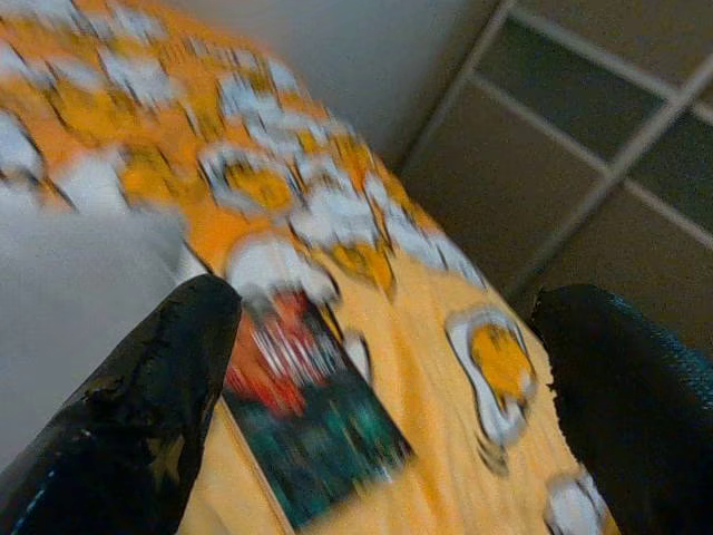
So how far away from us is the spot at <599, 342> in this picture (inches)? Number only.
3
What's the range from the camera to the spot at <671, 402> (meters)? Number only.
0.06
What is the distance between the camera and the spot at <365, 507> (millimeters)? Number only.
323
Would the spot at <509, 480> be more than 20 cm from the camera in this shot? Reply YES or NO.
YES
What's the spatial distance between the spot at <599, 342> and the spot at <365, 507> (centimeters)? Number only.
29
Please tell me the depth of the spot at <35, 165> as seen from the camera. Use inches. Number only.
18
